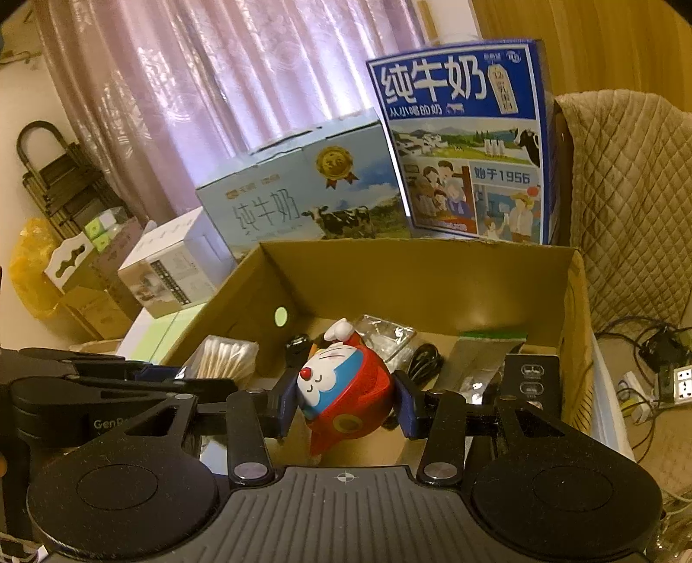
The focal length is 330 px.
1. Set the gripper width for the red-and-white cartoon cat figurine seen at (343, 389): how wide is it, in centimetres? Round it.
4cm
